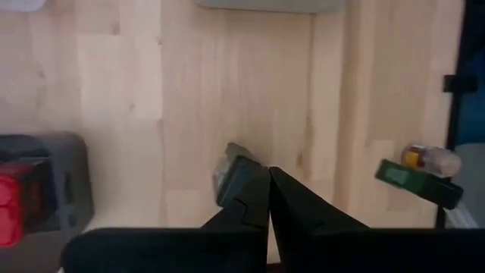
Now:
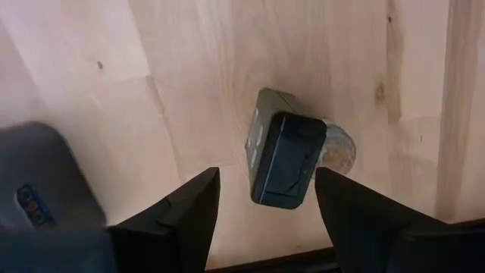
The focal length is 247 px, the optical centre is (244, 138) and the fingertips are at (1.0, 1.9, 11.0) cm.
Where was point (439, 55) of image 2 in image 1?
[333, 145]
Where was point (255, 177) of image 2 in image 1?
[220, 190]
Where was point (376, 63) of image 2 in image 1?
[298, 142]
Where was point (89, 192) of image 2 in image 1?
[90, 195]
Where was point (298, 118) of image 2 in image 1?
[251, 161]
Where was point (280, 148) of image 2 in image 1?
[237, 176]
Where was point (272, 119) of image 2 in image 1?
[236, 158]
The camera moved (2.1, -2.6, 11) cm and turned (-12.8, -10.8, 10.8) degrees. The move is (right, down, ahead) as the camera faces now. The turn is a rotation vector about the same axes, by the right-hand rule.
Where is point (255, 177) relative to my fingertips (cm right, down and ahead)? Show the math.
In image 1: (220, 190)
Lens distortion: small
With the camera's turn undone = (220, 190) rotated by (12.8, 10.8, -10.8) degrees = (271, 133)
Disparity in y = 133 − 177 = -44 px
Pixels from centre = 133 − 138 = -5 px
Depth = (focal length × move down − pixels from centre × move ahead) ÷ disparity = (247 × (-2.6) − (-5) × 11) ÷ (-44) = (-642.2 − (-55)) ÷ (-44) = -587.2 ÷ (-44) = 13.3 cm
Right of the camera = (x − centre x) × depth ÷ focal length = (255 − 244) × 13.3 ÷ 247 = 0.6 cm
Down from the camera = (y − centre y) × depth ÷ focal length = (177 − 138) × 13.3 ÷ 247 = 2.1 cm
Offset = (right, down, depth) − fingertips = (0.6, 2.1, 13.3) − (1.0, 1.9, 11.0) = (-0.4, 0.2, 2.3) cm
Between the fingers? no
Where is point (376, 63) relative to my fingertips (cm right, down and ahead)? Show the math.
In image 1: (298, 142)
Lens distortion: small
With the camera's turn undone = (298, 142) rotated by (12.8, 10.8, -10.8) degrees = (346, 69)
Disparity in x = 346 − 376 = -30 px
Pixels from centre = 346 − 244 = 102 px
Depth = (focal length × move right − pixels from centre × move ahead) ÷ disparity = (247 × 2.1 − 102 × 11) ÷ (-30) = (518.7 − 1122) ÷ (-30) = -603.3 ÷ (-30) = 20.1 cm
Right of the camera ≈ 10.9 cm
Down from the camera ≈ -6.2 cm
Offset = (right, down, depth) − fingertips = (10.9, -6.2, 20.1) − (1.0, 1.9, 11.0) = (9.9, -8.1, 9.1) cm
Between the fingers? no
